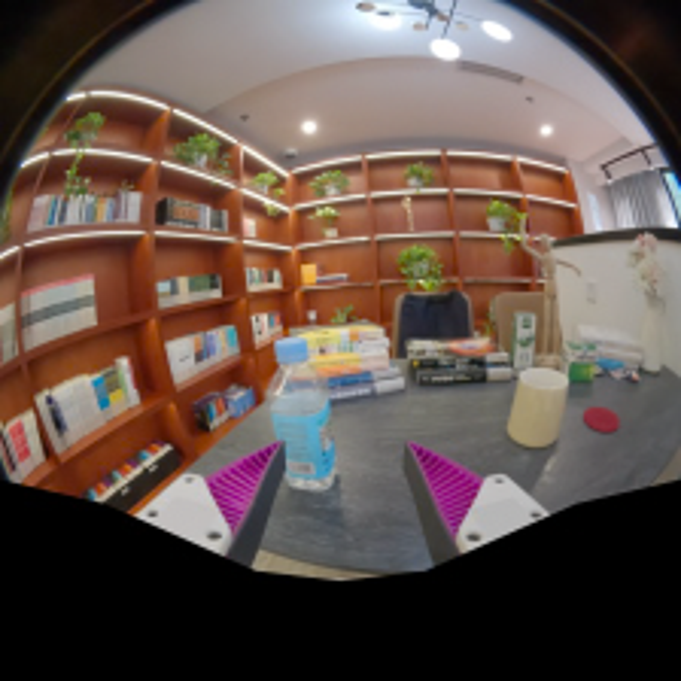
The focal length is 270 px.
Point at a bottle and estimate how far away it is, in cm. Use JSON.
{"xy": [299, 399], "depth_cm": 23.7}
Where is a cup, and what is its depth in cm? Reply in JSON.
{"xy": [539, 399], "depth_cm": 24.9}
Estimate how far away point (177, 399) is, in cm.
121.0
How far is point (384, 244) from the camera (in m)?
2.529
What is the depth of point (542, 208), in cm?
191.3
